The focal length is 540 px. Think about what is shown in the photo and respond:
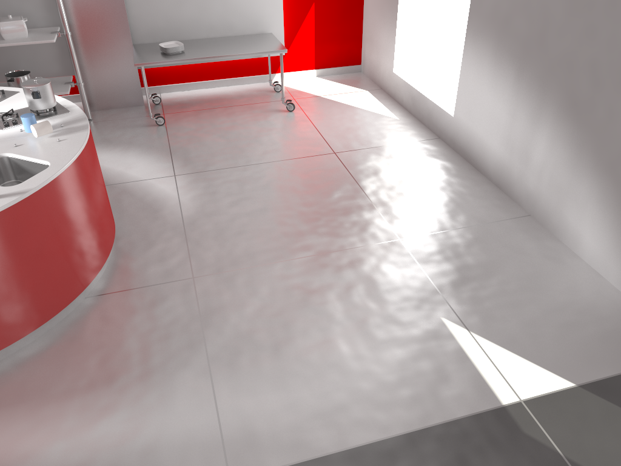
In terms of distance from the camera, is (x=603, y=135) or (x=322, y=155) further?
(x=322, y=155)

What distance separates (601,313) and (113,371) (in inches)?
113

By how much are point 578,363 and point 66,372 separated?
281 cm

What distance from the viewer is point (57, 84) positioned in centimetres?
561

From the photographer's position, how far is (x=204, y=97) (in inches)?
251

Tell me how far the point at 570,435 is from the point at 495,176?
8.12 feet

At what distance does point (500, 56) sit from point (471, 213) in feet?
4.13

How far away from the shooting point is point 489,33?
170 inches

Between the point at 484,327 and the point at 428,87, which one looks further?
the point at 428,87

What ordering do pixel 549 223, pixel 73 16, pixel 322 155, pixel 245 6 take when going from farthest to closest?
pixel 245 6 → pixel 73 16 → pixel 322 155 → pixel 549 223

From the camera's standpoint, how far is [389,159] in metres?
5.00

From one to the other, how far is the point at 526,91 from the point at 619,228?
4.09 ft

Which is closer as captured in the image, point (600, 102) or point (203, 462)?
point (203, 462)

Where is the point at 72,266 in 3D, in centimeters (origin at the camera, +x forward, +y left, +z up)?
(322, 142, -20)

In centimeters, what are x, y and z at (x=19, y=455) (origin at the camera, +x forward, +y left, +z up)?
(253, 137, -104)

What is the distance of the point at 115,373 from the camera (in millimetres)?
2928

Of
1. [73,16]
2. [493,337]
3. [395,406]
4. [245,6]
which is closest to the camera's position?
[395,406]

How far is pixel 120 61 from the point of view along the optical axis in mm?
5871

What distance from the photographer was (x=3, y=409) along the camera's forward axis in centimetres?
274

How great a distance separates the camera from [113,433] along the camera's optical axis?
2617 millimetres

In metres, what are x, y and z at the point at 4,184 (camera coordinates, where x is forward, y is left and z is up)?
(3.25, 1.85, 0.30)

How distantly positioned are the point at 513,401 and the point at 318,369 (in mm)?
1018

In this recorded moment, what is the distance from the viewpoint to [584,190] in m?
3.59
